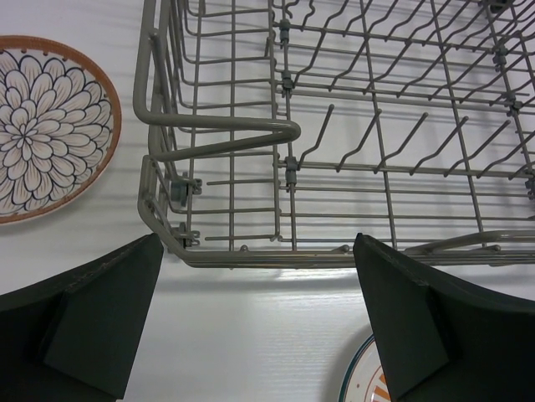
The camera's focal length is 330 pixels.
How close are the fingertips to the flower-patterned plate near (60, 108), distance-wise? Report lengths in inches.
13.2 inches
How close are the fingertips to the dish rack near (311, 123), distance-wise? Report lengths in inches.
11.2 inches
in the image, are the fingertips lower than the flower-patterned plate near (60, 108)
yes
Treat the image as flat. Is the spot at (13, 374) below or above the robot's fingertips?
below
